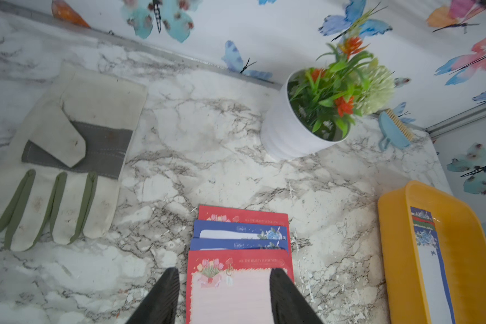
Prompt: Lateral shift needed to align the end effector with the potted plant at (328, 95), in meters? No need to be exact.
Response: Right: 0.14 m.

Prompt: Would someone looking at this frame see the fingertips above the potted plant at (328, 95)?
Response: No.

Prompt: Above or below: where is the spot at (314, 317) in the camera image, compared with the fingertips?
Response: Below.

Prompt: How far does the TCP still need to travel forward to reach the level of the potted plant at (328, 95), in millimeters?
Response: Around 190 mm.

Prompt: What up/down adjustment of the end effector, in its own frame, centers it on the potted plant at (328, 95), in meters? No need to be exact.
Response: Up: 0.06 m.

